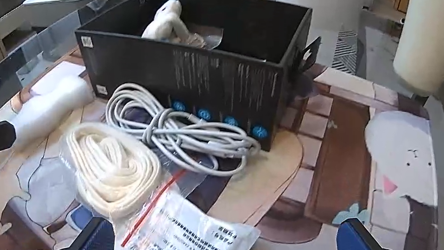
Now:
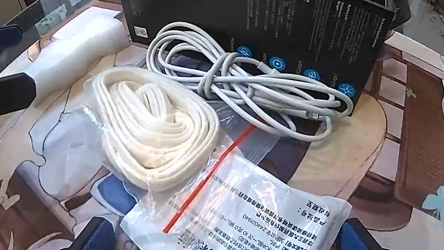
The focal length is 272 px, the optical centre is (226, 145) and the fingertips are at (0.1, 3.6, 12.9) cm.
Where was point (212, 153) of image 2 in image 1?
[154, 189]
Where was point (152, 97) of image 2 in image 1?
[111, 148]
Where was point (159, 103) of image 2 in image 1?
[116, 152]
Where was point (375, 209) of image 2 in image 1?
[285, 226]
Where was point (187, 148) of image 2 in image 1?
[136, 186]
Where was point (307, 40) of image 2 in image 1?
[222, 95]
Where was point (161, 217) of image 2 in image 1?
[118, 237]
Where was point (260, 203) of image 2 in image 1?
[186, 227]
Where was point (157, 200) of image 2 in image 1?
[116, 224]
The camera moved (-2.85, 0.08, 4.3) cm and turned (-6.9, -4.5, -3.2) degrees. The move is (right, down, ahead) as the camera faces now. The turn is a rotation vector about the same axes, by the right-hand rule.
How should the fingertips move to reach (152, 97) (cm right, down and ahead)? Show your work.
Match in image 1: (111, 148)
Lens distortion: too large to triangulate
Estimated depth ≈ 13.7 cm
Right of the camera ≈ -3.9 cm
Down from the camera ≈ -2.5 cm
From the fingertips = (right, down, depth) - fingertips = (-3.9, -2.5, 13.7) - (0.1, 3.6, 12.9) = (-4.0, -6.1, 0.8) cm
Between the fingers? no
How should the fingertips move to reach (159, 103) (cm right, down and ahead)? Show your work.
Match in image 1: (116, 152)
Lens distortion: too large to triangulate
Estimated depth ≈ 13.5 cm
Right of the camera = (x - centre x) × depth / focal length = (159 - 226) × 13.5 / 272 = -3.3 cm
Down from the camera = (y - centre y) × depth / focal length = (103 - 145) × 13.5 / 272 = -2.1 cm
From the fingertips = (right, down, depth) - fingertips = (-3.3, -2.1, 13.5) - (0.1, 3.6, 12.9) = (-3.4, -5.7, 0.6) cm
Between the fingers? no
